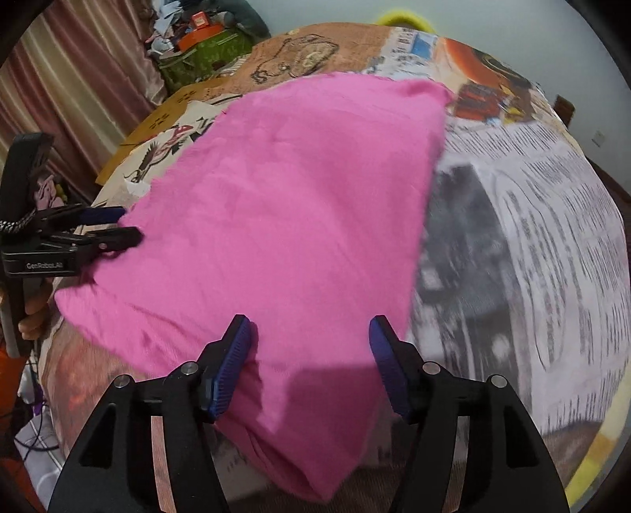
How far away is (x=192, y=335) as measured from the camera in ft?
0.357

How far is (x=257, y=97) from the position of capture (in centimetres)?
23.2

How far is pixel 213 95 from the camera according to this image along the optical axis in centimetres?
45.0

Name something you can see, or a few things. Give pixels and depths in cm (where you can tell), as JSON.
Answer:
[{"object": "pink garment", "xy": [284, 221], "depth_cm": 14.2}, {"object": "newsprint-patterned bedcover", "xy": [532, 245]}]

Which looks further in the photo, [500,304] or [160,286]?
[160,286]

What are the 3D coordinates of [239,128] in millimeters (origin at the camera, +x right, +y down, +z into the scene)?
(-68, -132, 209)

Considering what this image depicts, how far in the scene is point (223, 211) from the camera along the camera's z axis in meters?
0.155

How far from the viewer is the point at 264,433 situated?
86mm

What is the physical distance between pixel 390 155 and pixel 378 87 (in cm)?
11.2

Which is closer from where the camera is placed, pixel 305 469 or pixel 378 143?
pixel 305 469

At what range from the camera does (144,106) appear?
1132 millimetres

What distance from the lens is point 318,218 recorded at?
0.453 feet

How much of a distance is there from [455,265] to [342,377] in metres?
0.088

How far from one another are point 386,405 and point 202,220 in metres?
0.157

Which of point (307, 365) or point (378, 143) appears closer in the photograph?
point (307, 365)

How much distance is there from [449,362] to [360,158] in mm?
131

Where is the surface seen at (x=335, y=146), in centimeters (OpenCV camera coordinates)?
(1.8, -7.9, 15.5)

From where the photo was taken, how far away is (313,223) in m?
0.137
